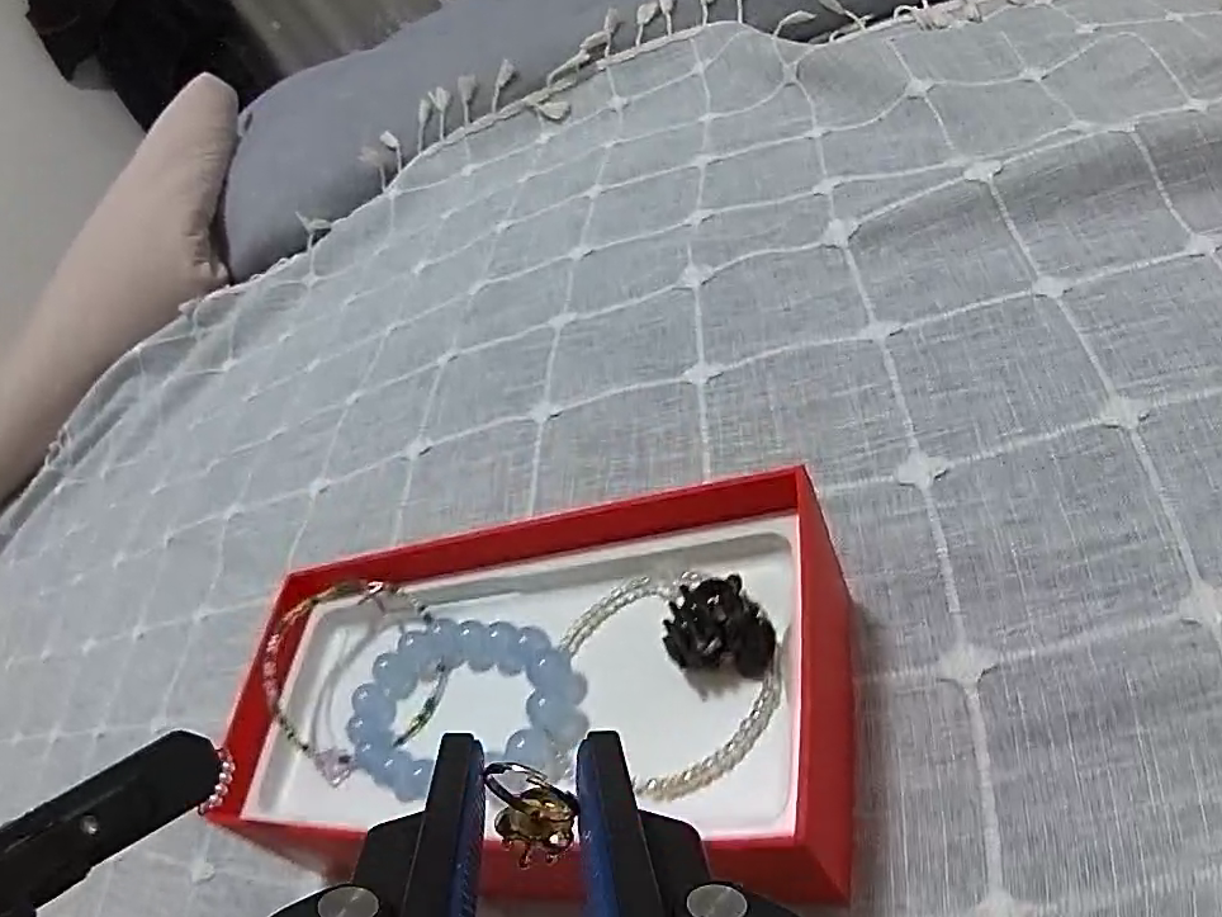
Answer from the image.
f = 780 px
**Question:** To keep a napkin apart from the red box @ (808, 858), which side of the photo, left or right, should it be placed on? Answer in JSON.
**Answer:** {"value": "left"}

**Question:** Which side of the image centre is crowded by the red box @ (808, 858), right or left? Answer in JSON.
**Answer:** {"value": "right"}

